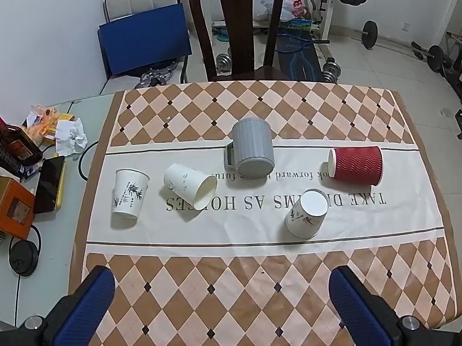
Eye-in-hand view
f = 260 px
> Suppose I rotate this shot 90° counterclockwise to make it portrait. Will the red paper cup @ (354, 164) sit higher or lower in the frame than the grey mug @ (250, 155)?
higher
> If the grey mug @ (250, 155) rolls and bumps the red paper cup @ (354, 164), does the red paper cup @ (354, 164) get pushed left or right as the camera sees it?
right
